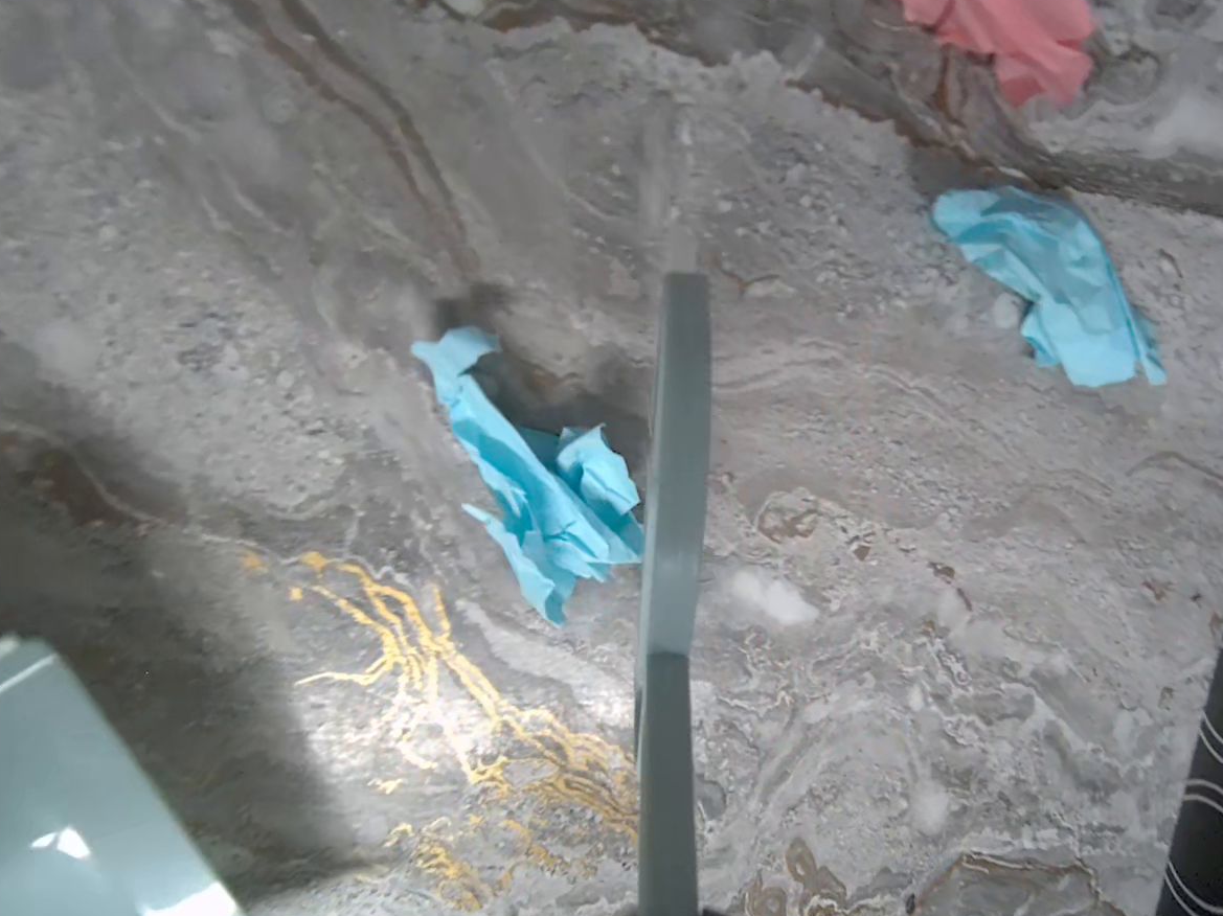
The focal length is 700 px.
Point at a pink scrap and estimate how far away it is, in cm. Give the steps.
Pixel: (1000, 5)
Endpoints: (930, 28), (1093, 28)
Apparent size = 1093 - 930 = 163 px
Actual size: about 4.3 cm
Distance from the camera = focal length * actual size / apparent size = 700 * 4.3 / 163 = 18.5 cm
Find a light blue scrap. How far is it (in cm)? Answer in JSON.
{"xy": [1021, 235], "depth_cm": 20.0}
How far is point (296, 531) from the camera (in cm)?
19.0
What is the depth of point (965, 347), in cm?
22.5
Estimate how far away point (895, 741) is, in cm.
26.0
